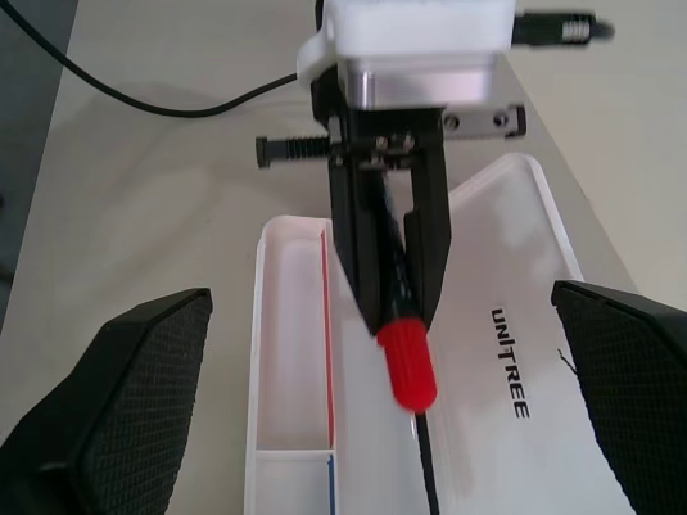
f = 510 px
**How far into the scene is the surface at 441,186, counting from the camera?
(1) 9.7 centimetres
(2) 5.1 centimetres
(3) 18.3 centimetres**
3

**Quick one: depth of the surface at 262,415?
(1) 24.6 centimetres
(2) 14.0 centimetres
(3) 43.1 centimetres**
1

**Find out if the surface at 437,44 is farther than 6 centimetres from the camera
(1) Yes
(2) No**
1

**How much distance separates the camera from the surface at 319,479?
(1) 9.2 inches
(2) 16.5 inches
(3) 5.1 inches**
1

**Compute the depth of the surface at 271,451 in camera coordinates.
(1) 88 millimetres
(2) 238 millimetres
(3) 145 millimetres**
2

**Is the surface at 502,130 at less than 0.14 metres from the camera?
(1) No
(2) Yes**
1

